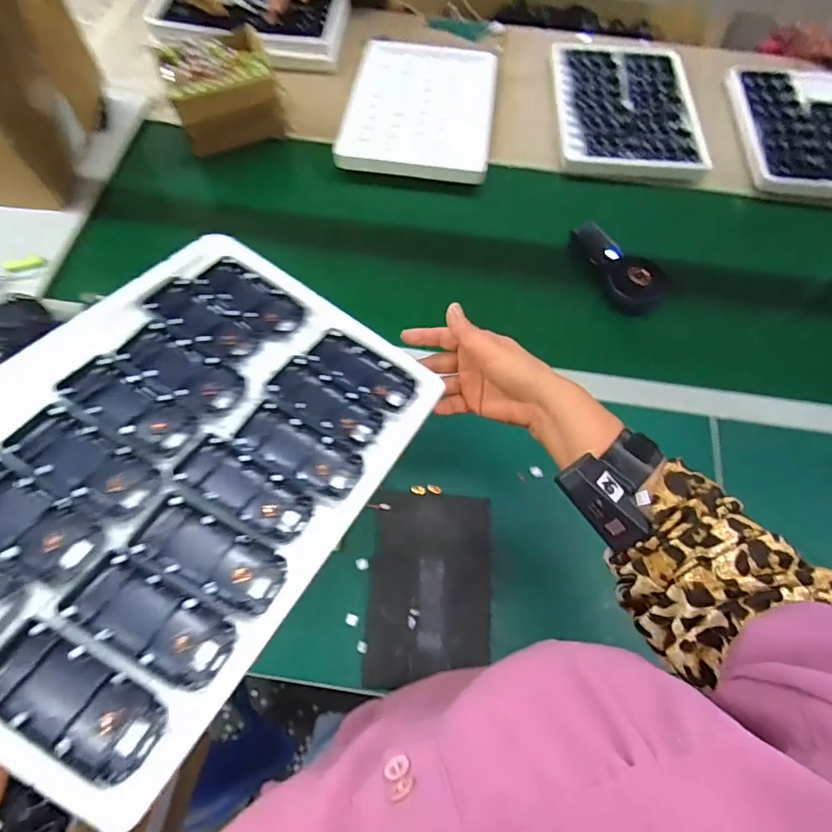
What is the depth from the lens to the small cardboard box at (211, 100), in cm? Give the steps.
Edge pixels: (208, 38), (236, 148)
True size across the line of sight ≈ 18.9 cm
Size in the image = √((236 − 208)² + (148 − 38)²) = 114 px
Focal length ≈ 500 px
Depth = focal length × true size ÷ size in the image = 500 × 18.9 ÷ 114 = 82.9 cm
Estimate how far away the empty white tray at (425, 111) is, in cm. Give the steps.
Edge pixels: (345, 106), (492, 123)
True size across the line of sight ≈ 26.4 cm
Size in the image = √((492 − 345)² + (123 − 106)²) = 148 px
Depth = focal length × true size ÷ size in the image = 500 × 26.4 ÷ 148 = 89.2 cm
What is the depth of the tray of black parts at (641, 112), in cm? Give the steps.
Edge pixels: (556, 112), (697, 112)
True size across the line of sight ≈ 25.6 cm
Size in the image = 697 − 556 = 141 px
Depth = focal length × true size ÷ size in the image = 500 × 25.6 ÷ 141 = 90.8 cm
